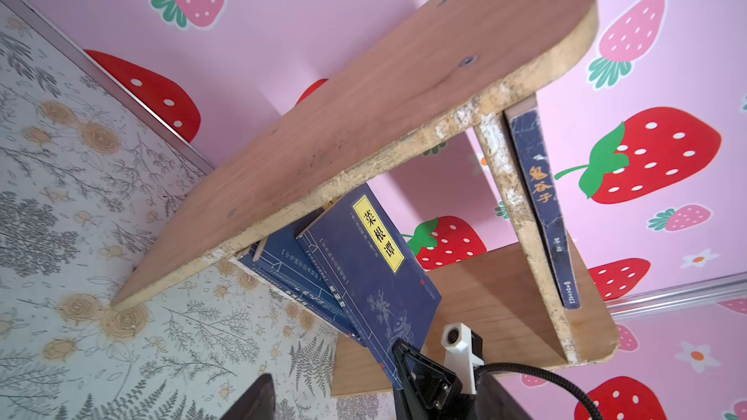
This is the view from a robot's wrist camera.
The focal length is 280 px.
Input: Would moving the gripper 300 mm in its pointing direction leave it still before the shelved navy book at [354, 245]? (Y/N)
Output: N
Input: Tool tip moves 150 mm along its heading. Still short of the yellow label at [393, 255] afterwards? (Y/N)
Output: Y
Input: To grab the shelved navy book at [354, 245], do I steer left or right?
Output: Left
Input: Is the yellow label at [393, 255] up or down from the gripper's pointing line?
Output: Down
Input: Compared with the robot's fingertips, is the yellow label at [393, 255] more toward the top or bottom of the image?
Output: Top
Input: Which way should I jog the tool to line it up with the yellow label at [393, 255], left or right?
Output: Right
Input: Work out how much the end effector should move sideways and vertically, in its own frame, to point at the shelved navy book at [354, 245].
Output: Left 26 mm / down 62 mm
